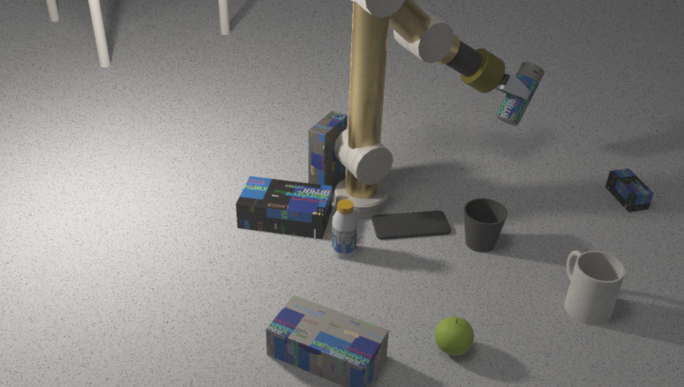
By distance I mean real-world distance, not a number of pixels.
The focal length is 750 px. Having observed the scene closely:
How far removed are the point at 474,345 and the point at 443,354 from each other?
59mm

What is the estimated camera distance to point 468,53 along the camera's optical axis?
1.534 metres

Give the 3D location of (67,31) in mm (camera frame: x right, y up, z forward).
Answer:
(-819, 482, 2245)

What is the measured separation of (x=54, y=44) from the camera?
217.5 cm

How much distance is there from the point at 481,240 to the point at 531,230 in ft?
0.473

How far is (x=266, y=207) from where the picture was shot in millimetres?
1462

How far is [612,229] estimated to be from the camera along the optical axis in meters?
1.531

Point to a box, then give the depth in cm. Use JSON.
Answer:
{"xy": [284, 207], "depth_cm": 146.3}

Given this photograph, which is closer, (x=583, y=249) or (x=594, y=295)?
(x=594, y=295)

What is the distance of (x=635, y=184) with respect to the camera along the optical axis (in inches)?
62.44

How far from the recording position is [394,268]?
141.9cm

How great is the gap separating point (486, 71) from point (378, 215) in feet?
1.217

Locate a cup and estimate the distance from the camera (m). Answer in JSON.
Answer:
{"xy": [482, 231], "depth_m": 1.422}

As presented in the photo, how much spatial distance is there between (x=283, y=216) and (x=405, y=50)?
2.990 ft

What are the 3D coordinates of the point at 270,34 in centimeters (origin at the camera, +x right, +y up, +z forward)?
(-21.4, 47.9, 226.4)

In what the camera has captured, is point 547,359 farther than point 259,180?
No

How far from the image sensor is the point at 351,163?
1.474 m

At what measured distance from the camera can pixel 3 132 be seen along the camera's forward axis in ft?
5.837

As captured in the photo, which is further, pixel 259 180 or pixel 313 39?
pixel 313 39

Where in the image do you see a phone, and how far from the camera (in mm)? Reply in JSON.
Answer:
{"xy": [410, 224], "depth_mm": 1515}
